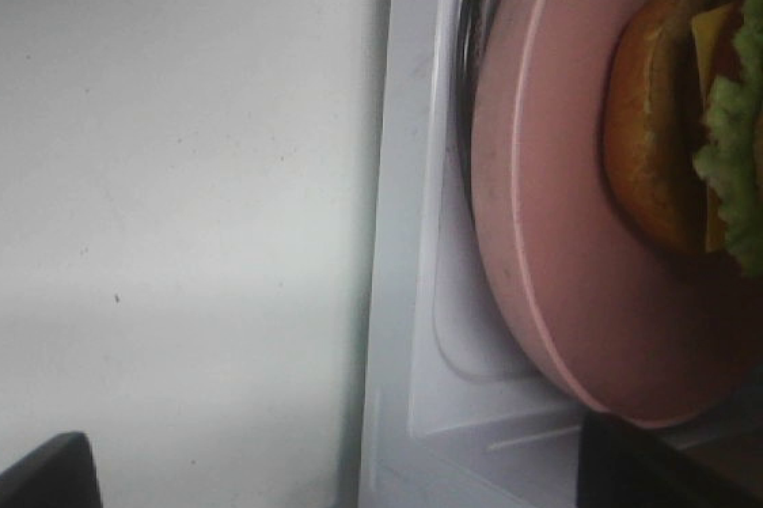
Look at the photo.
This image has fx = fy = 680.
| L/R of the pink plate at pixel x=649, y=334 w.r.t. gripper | right |
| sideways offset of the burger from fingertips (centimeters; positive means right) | +12.7 |
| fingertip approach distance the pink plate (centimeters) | 15.5 |
